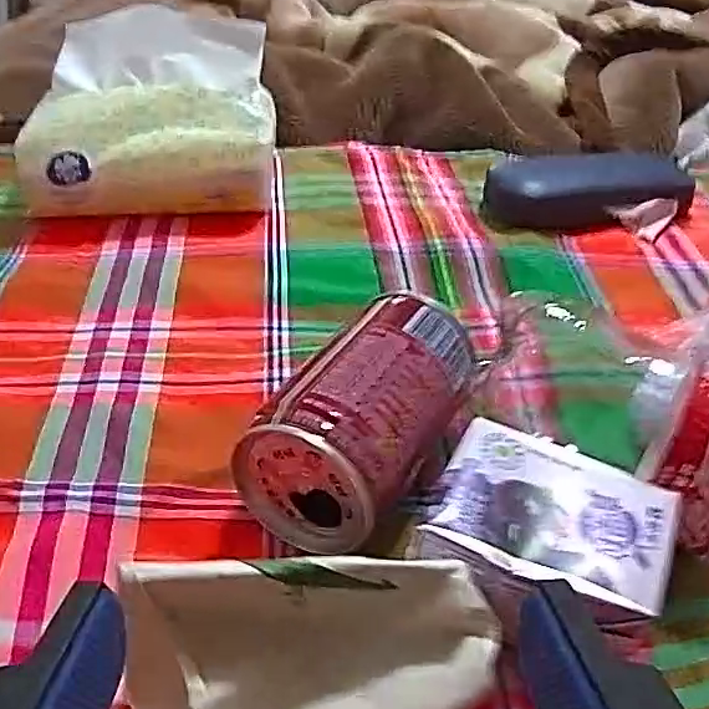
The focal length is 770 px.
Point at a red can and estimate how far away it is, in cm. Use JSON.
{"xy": [332, 450], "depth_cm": 20.5}
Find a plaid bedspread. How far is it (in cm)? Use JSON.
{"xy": [21, 404], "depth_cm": 27.4}
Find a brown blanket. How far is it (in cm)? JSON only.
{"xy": [435, 40], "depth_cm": 60.5}
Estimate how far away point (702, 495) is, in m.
0.21
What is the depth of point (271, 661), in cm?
17.6
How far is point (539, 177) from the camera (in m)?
0.40
